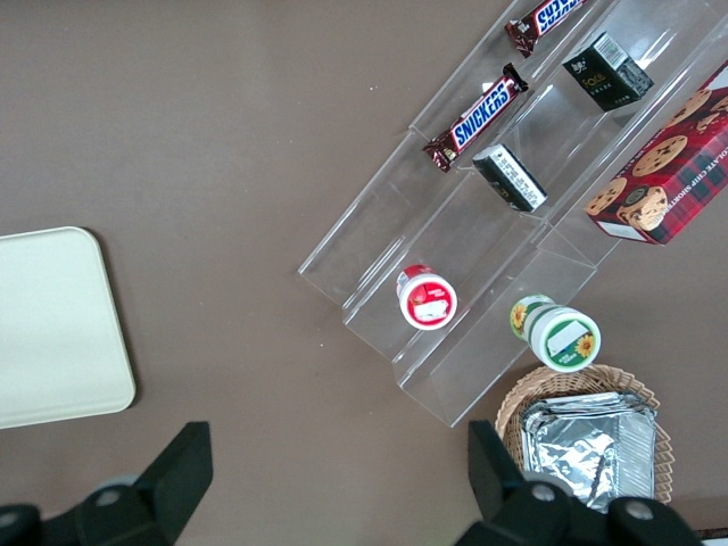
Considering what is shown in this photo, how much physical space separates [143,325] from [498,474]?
61.0 centimetres

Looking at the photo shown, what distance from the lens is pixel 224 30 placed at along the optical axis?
0.552m

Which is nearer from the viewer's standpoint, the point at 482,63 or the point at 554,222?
the point at 554,222

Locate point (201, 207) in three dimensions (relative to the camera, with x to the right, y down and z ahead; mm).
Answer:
(-220, -81, 589)

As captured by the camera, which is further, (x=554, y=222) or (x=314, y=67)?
(x=314, y=67)

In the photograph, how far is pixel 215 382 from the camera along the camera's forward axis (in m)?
0.632

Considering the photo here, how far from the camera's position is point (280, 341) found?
0.624 m

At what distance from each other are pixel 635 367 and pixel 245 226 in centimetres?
58.3

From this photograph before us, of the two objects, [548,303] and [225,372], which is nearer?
[548,303]

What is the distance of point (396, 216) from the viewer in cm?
59.8

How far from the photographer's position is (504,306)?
0.495 m

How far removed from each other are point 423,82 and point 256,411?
0.499 m

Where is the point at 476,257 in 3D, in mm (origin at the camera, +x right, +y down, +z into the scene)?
(141, -16, 607)

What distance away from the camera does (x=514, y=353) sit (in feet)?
1.685

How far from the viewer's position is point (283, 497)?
0.665 meters

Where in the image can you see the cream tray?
[51,331]

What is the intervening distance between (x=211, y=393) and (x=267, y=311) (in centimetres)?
14.4

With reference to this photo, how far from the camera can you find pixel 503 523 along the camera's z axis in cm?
9.0
